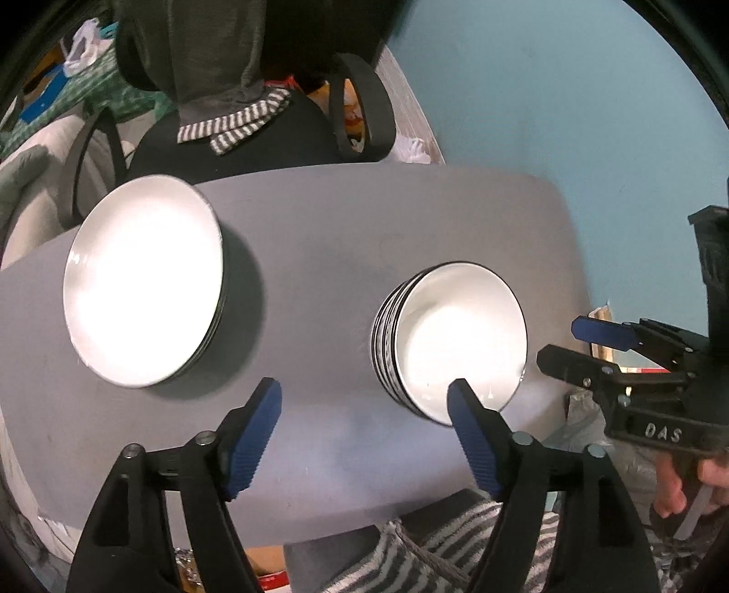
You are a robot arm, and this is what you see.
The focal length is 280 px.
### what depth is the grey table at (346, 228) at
~0.263m

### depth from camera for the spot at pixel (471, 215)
~0.304m

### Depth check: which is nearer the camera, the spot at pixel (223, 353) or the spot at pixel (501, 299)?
The spot at pixel (501, 299)

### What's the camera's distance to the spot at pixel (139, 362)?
~0.181m

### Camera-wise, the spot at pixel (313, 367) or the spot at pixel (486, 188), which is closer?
The spot at pixel (313, 367)

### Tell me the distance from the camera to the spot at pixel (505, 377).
~0.189m

